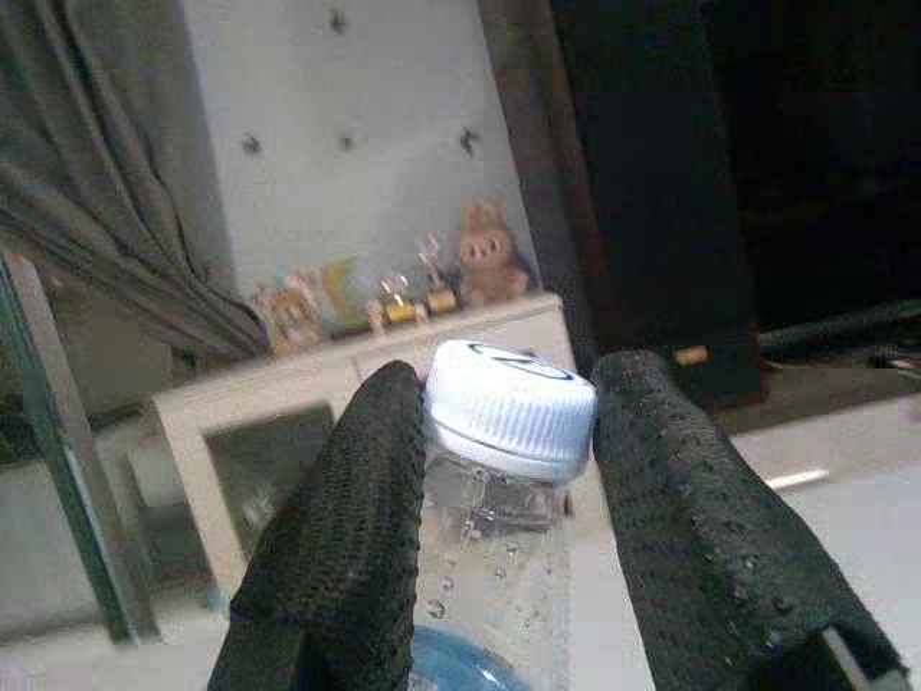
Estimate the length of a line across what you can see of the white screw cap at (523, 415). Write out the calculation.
Real size ~ 2.8 cm
Endpoints: (426, 390), (592, 433)
Size in pixels = sqrt((592 - 426)**2 + (433 - 390)**2) = 171 px
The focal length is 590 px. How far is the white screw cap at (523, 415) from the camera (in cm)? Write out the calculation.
Depth = focal length * real size / size in pixels = 590 * 2.8 / 171 = 9.7 cm
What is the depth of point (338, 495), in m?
0.065
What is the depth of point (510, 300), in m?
1.184
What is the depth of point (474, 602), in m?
0.104
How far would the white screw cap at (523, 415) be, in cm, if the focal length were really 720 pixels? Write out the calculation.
Depth = focal length * real size / size in pixels = 720 * 2.8 / 171 = 11.8 cm
